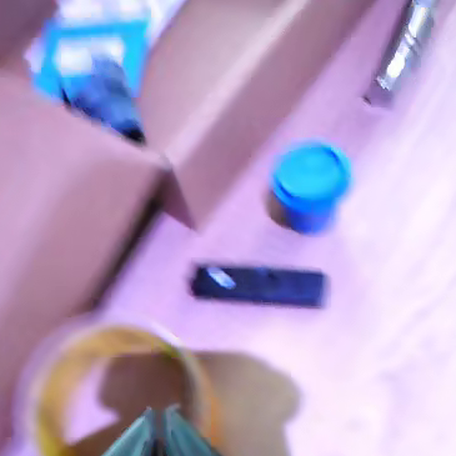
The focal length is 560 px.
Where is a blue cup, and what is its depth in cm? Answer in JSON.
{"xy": [312, 173], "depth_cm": 26.8}
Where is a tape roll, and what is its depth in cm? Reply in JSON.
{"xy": [85, 347], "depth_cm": 27.8}
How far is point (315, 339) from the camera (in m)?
0.28
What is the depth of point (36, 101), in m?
0.29
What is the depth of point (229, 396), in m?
0.28
